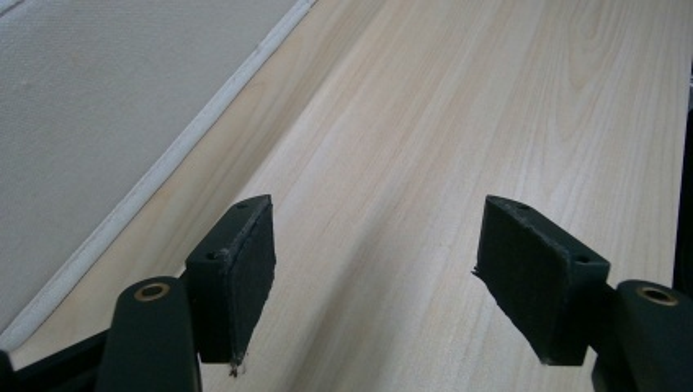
Tell which is farther away: the point at (4, 191) or the point at (581, 139). -> The point at (581, 139).
What's the depth of the point at (464, 324) in this frame? -> About 15.9 centimetres.
How far is the point at (402, 289) from where the picture was taken? -> About 16.3 centimetres.
Give me the direct distance from the point at (464, 324) to the point at (581, 139). -> About 13.2 centimetres.
In the actual world, the point at (4, 191) is how far from the point at (402, 289)? -> About 14.9 centimetres.
